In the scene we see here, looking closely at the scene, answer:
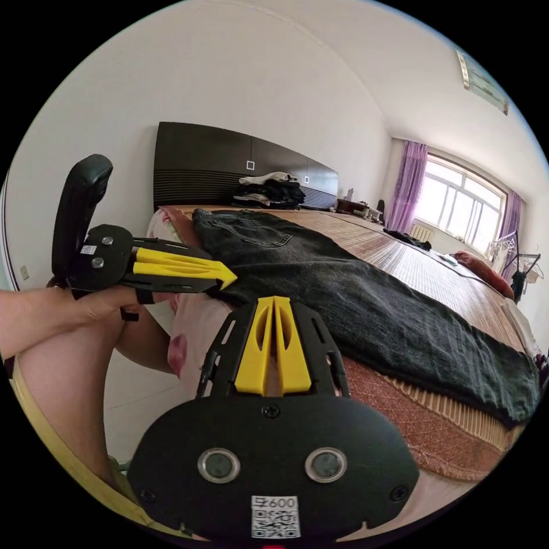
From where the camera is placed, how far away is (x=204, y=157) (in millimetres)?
1059

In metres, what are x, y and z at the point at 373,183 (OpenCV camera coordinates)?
(2.223, -2.085, 3.045)

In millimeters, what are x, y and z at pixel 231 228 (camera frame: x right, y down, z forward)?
(-117, -125, 431)

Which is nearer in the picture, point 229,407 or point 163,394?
point 229,407

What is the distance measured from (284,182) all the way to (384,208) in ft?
12.716

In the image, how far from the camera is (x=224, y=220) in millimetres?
496

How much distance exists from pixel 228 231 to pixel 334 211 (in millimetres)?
2267

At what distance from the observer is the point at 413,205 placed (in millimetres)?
2911

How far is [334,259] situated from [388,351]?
0.251 meters

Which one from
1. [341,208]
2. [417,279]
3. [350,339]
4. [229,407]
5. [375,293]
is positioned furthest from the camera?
[341,208]

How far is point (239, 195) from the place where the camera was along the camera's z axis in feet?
4.029

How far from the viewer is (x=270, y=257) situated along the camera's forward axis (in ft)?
1.067

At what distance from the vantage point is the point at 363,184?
9.205 ft

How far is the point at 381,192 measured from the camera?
349.6cm

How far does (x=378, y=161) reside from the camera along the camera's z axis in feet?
9.265

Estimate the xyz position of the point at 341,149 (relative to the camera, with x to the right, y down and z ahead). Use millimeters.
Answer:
(1033, -1956, 2024)

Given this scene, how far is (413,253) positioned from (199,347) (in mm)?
1060

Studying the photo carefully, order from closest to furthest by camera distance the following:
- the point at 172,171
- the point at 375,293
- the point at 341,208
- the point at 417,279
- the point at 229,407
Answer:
the point at 229,407
the point at 375,293
the point at 417,279
the point at 172,171
the point at 341,208

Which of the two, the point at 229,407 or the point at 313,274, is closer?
the point at 229,407

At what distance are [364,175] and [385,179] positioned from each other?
4.257 feet

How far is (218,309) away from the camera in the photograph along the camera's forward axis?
0.227 m

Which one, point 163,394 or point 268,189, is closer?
point 163,394

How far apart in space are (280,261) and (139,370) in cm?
89.6
